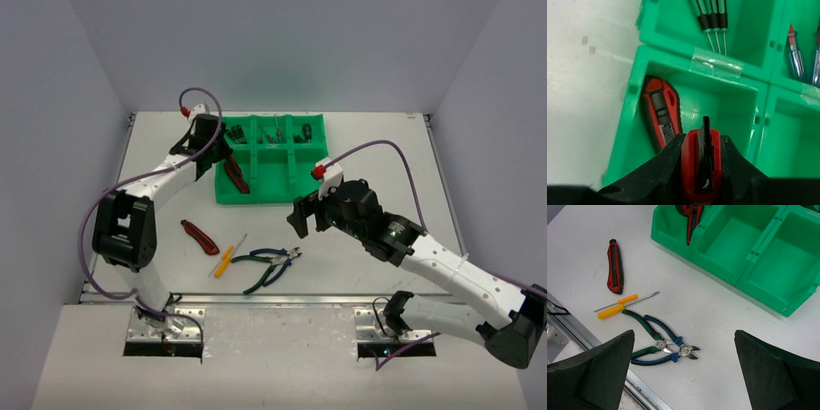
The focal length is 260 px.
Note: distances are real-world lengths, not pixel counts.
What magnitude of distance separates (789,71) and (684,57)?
17.7 cm

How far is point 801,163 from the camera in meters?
0.313

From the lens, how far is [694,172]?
0.111 m

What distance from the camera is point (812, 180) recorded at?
1.27 inches

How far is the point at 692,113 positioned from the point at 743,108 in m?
0.064

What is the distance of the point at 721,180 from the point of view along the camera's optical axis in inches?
4.20

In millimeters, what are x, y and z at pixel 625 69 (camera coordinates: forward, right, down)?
(275, -58, -33)

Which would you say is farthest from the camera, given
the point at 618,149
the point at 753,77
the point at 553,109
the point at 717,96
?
the point at 717,96

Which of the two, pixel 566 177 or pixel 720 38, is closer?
pixel 566 177

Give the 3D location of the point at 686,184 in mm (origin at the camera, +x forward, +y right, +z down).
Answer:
(108, 1, 34)

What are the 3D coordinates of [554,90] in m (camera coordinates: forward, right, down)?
(0.257, -0.119, -0.011)

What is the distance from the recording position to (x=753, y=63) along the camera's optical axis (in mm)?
247

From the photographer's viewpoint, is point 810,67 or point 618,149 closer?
point 618,149

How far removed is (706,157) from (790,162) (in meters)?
0.256

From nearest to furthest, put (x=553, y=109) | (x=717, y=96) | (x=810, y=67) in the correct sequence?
(x=553, y=109) → (x=717, y=96) → (x=810, y=67)

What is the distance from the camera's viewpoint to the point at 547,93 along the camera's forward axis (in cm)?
25.5

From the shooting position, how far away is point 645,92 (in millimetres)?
260

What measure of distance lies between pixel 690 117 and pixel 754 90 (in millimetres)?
85

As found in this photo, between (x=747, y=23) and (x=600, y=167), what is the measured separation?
8.34 inches

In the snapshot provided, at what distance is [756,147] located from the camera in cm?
22.8

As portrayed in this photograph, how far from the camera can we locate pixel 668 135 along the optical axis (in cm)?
26.5

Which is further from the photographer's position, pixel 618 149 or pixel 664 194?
pixel 618 149

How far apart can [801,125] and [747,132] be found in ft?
0.448
